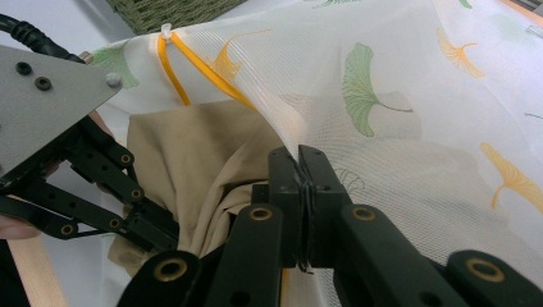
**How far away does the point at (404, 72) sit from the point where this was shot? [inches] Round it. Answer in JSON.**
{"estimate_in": 11}

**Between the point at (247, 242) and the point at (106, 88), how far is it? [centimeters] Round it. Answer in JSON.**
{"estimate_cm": 9}

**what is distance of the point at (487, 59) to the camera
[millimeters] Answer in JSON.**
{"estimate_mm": 288}

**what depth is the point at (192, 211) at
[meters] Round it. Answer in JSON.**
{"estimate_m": 0.18}

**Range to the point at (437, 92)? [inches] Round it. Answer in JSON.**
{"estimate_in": 10}

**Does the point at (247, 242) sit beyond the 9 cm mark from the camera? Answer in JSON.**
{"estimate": false}

